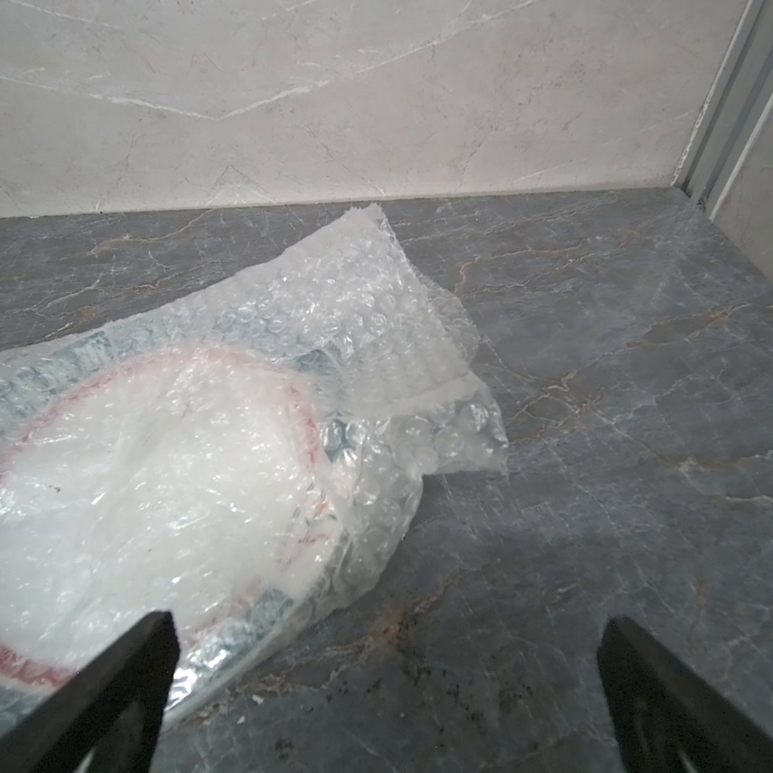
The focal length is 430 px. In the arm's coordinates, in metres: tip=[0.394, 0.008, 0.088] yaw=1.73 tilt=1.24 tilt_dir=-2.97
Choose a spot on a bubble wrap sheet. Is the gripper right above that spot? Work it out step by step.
Bubble wrap sheet: pixel (186, 460)
Spot straight below the gripper: (406, 709)
Gap right in the picture: about -0.096 m
Gap up in the picture: about 0.079 m
Picture right, in the arm's axes = (cos(yaw), sin(yaw)) = (cos(1.73), sin(1.73)) = (-0.159, 0.987)
Picture up, in the arm's axes = (-sin(yaw), cos(yaw)) = (-0.987, -0.159)
Move = gap right * picture right + gap up * picture up = -0.096 * (-0.159, 0.987) + 0.079 * (-0.987, -0.159) = (-0.063, -0.107) m
Target = tip + move = (0.394, 0.008) + (-0.063, -0.107) = (0.331, -0.099) m
Length of the move = sqrt((-0.063)^2 + (-0.107)^2) = 0.124 m
Lined up (within 0.02 m)? 0.124 >= 0.02, so no
